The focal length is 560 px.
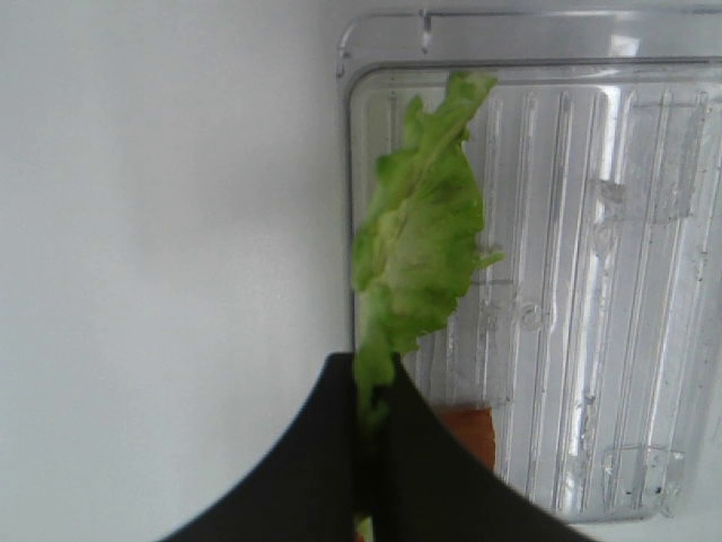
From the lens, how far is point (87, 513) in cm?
21.1

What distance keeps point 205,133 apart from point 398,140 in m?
0.061

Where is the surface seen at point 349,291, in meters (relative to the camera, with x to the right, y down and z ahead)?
(-0.003, 0.016, 0.193)

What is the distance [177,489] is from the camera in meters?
0.211

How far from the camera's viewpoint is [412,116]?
0.170m

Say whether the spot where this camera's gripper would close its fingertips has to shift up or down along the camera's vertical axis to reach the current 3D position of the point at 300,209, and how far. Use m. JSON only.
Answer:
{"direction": "up", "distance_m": 0.044}

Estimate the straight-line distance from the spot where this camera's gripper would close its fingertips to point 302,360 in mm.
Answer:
81

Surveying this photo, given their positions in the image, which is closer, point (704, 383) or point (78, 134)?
point (78, 134)

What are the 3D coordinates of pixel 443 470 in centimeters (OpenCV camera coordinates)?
(1.1, 3.0, 7.5)

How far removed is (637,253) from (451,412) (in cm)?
8.7

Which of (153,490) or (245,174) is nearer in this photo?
(245,174)

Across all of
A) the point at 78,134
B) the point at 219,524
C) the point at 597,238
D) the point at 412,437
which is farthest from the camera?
the point at 597,238

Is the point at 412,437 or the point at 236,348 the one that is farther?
the point at 236,348

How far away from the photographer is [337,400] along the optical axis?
95 millimetres

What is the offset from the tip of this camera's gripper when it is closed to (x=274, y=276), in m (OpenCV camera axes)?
(-0.029, -0.022, 0.068)

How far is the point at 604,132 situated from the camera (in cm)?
18.2

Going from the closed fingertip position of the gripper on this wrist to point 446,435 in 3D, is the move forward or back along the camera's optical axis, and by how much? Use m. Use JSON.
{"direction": "back", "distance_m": 0.036}

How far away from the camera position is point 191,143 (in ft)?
0.574

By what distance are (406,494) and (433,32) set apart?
5.52 inches

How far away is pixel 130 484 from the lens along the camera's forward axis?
8.23 inches

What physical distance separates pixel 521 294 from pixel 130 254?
0.134 meters

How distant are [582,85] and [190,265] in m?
0.140

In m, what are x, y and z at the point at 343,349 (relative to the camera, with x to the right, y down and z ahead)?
(-0.005, 0.037, 0.199)

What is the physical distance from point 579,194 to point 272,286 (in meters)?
0.108

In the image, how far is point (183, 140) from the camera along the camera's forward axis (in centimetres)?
17.4

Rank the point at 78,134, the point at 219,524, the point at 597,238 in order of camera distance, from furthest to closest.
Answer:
the point at 597,238 > the point at 78,134 > the point at 219,524

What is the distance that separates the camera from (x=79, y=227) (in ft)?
0.591
